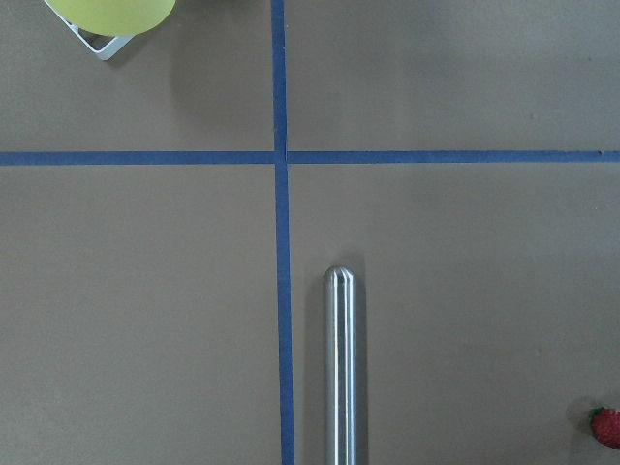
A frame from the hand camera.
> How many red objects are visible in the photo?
There is one red object visible.
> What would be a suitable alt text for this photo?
A grey surface marked with crossing blue lines, with a shiny metal rod and a few objects partly in view at the edges.
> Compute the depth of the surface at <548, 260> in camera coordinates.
36.9 cm
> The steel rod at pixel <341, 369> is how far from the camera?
34.4 cm
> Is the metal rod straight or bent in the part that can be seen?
Straight
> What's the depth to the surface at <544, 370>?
36.9 cm
